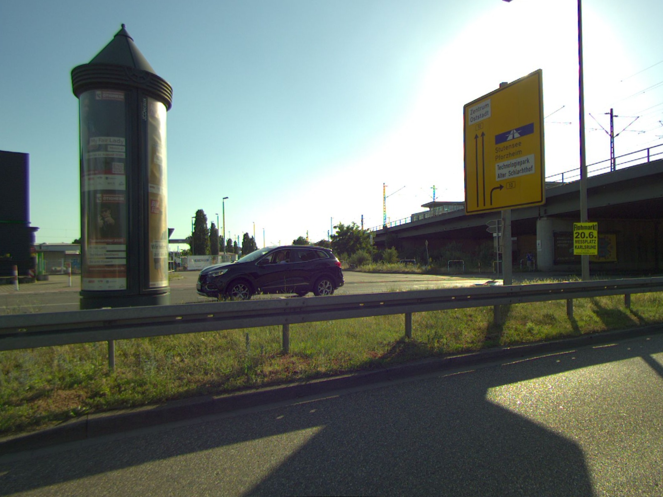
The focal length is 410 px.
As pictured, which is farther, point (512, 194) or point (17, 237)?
point (17, 237)

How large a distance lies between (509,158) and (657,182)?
23.6m

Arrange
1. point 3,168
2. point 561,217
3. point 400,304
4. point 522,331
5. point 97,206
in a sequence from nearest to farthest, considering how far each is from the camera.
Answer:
point 400,304
point 522,331
point 97,206
point 3,168
point 561,217

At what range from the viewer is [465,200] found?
1139 centimetres

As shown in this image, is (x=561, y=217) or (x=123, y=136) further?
(x=561, y=217)

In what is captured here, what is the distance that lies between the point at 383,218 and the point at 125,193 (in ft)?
238

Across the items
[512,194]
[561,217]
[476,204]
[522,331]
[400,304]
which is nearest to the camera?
[400,304]

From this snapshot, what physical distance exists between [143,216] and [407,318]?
16.3 feet

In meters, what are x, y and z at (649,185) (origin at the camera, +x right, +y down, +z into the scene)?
(21.24, -4.05, 26.99)

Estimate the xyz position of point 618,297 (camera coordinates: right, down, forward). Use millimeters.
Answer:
(7328, 1211, 10295)

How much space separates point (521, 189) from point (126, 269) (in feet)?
28.6

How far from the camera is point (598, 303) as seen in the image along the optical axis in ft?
28.7

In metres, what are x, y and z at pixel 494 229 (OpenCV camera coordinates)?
(10.29, -1.13, 25.63)

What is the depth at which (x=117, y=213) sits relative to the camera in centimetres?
718

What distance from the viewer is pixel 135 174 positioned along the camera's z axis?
7340mm

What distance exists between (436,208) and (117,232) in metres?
51.9

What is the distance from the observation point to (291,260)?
39.1 feet

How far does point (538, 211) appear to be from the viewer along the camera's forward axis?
37468mm

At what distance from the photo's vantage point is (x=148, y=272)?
7.57 metres

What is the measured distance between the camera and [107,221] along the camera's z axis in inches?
283

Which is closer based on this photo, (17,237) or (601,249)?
(17,237)

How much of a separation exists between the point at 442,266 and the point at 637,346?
95.0 feet

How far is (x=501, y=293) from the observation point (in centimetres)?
674
